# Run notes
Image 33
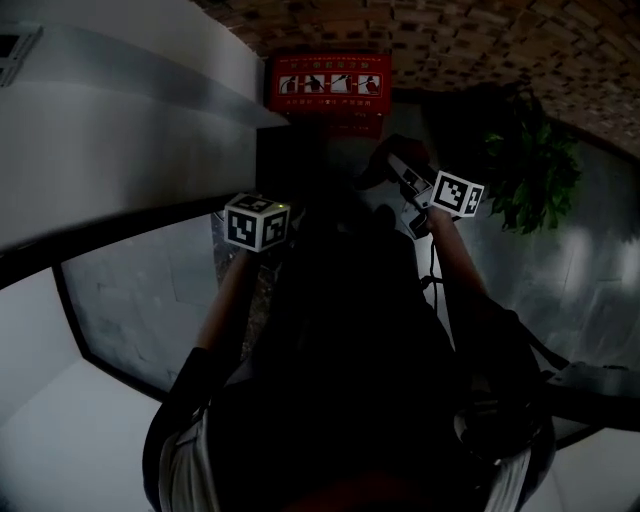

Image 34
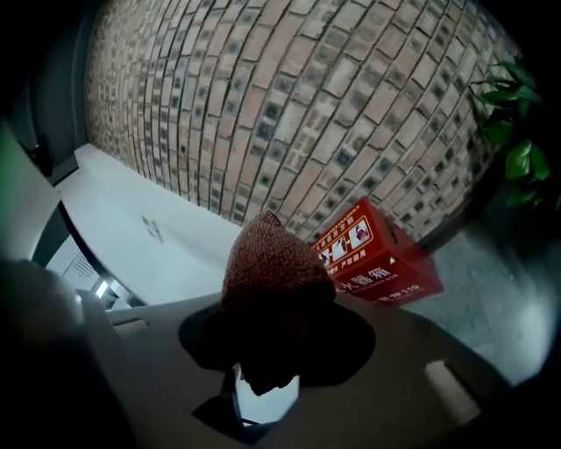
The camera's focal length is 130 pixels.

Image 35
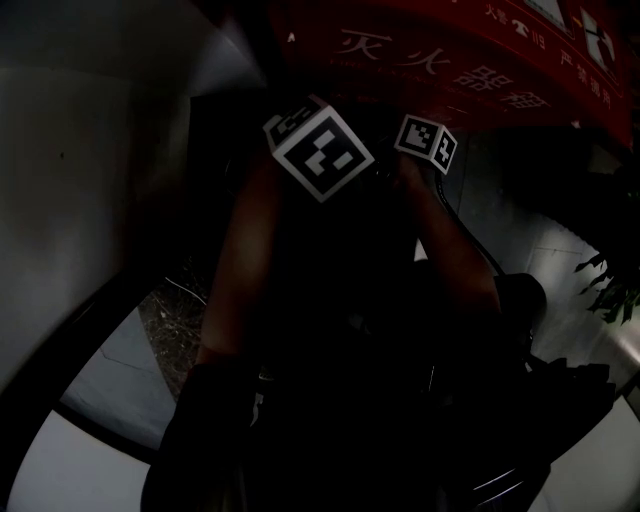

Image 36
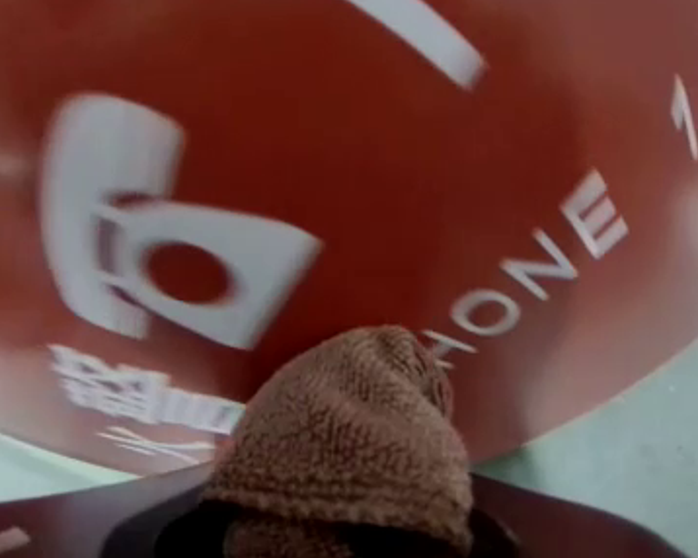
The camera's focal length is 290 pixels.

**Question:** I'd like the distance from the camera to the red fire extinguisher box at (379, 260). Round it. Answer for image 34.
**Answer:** About 27 cm.

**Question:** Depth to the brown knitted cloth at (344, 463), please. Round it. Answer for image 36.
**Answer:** 5 cm, roughly.

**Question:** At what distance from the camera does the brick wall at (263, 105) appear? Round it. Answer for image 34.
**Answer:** Maybe 29 cm.

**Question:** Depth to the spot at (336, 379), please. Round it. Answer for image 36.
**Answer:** 8 cm or so.

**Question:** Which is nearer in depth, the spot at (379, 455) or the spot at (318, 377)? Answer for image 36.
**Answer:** the spot at (379, 455)

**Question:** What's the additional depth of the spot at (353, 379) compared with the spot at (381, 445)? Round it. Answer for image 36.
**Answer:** By about 2 cm.

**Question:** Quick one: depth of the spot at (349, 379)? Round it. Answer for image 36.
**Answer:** Roughly 8 cm from the viewpoint.

